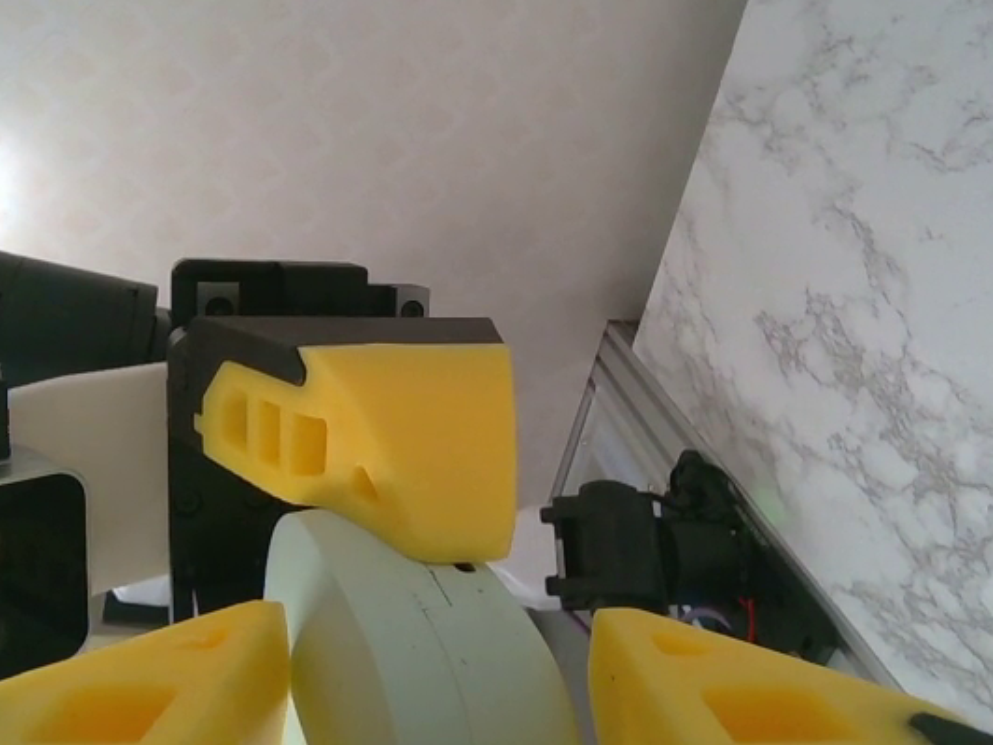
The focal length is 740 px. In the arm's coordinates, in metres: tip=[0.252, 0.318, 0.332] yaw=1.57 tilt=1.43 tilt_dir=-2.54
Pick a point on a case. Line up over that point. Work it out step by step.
Case: pixel (420, 667)
Spot straight below the gripper: (439, 634)
Gap right in the picture ≈ 0.013 m (measured in the arm's xy plane; from this camera angle, the point appears left of the landing spot)
Gap up in the picture ≈ -0.005 m
Picture right, in the arm's axes = (cos(yaw), sin(yaw)) = (cos(1.57), sin(1.57)) = (0.001, 1.000)
Picture up, in the arm's axes = (-sin(yaw), cos(yaw)) = (-1.000, 0.001)
Move = gap right × picture right + gap up × picture up = 0.013 × (0.001, 1.000) + (-0.005) × (-1.000, 0.001) = (0.005, 0.013) m
Goal = tip + move = (0.252, 0.318) + (0.005, 0.013) = (0.257, 0.331) m
Length of the move = √(0.005² + 0.013²) = 0.014 m
Lined up already (within 0.02 m)? 0.014 < 0.02, so yes
